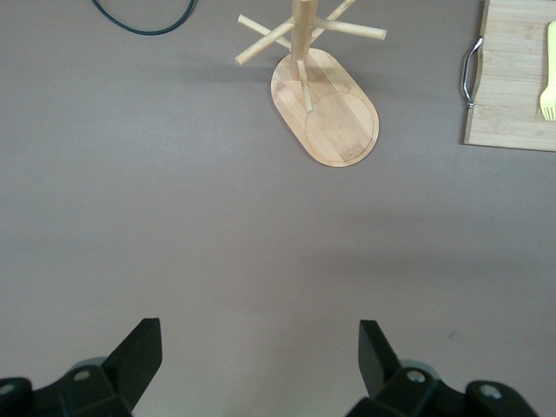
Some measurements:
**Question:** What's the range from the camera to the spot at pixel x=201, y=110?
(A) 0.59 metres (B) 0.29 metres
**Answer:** (A)

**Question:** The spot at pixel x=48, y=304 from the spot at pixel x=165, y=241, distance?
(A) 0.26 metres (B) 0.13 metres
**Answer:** (A)

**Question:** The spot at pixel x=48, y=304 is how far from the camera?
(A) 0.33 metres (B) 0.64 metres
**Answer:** (B)

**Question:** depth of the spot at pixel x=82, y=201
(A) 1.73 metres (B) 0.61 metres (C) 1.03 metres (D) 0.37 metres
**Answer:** (B)

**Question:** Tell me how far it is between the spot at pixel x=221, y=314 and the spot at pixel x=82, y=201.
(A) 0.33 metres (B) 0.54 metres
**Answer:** (A)

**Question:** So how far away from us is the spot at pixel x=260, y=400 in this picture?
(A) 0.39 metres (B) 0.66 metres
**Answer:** (B)

